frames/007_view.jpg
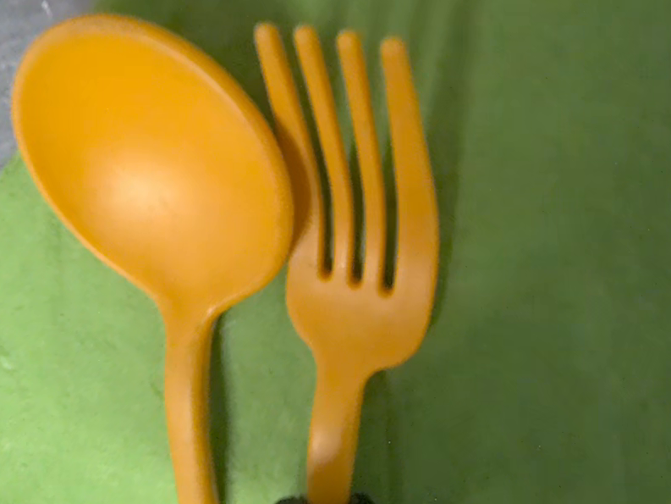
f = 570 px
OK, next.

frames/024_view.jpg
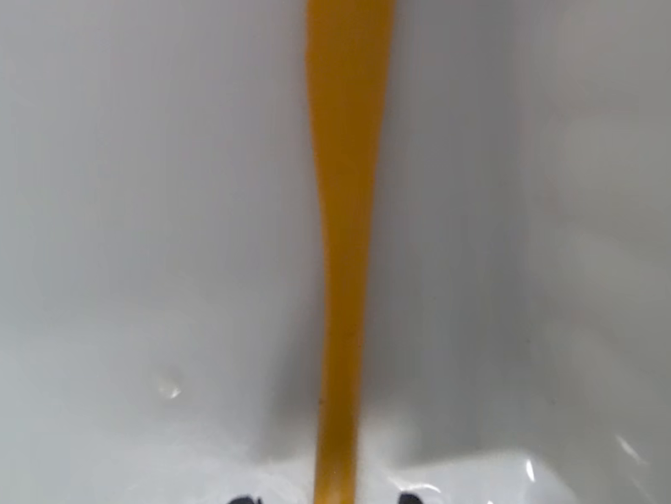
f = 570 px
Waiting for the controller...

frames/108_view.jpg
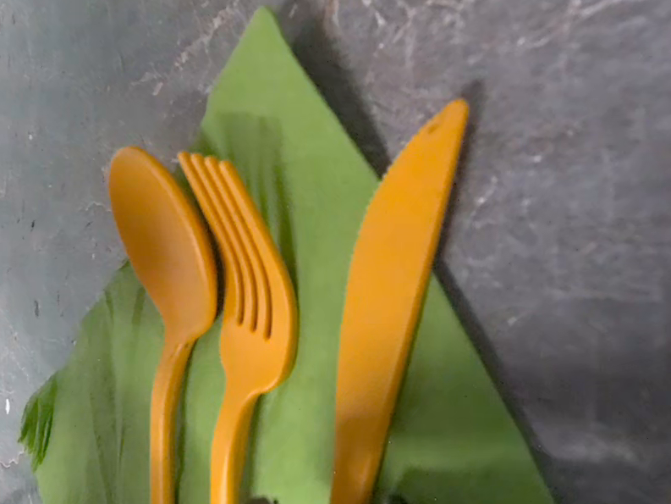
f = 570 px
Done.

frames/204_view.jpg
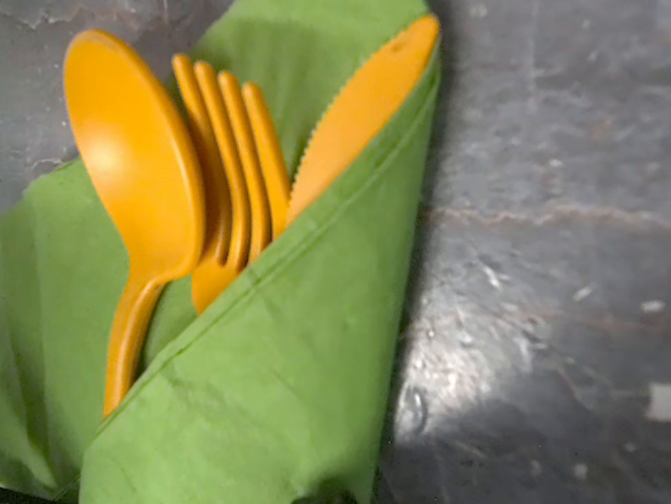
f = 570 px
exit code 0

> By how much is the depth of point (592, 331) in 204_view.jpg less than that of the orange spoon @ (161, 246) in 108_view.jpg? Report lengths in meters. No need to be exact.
0.06 meters
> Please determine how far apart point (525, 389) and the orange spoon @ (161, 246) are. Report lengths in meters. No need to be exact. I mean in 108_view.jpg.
0.09 meters
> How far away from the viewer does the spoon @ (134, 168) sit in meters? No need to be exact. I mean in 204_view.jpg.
0.10 meters
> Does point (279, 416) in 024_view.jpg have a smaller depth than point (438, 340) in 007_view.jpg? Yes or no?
no
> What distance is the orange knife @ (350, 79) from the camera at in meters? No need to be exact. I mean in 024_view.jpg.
0.09 meters
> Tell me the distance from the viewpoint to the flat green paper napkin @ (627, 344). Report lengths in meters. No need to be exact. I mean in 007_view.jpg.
0.08 meters
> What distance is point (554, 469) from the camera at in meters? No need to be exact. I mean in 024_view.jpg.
0.10 meters
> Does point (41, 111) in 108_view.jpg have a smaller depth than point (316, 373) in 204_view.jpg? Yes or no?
no
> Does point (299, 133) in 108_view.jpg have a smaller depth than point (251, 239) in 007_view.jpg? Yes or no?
no
